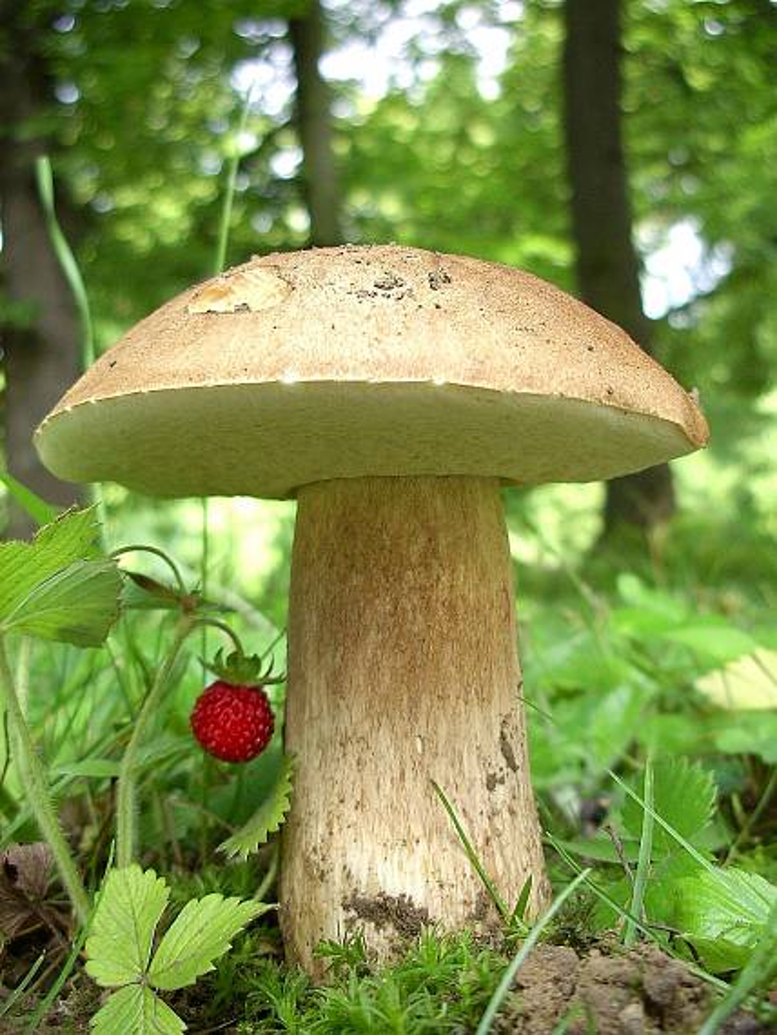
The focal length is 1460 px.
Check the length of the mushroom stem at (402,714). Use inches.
close to 3.1in
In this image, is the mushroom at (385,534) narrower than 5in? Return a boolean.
True
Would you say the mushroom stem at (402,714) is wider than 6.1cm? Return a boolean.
False
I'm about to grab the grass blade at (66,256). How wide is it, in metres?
Around 0.003m across.
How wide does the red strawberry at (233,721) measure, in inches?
Just about 0.5in.
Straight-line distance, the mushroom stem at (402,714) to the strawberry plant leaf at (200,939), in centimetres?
Close to 5.2cm.
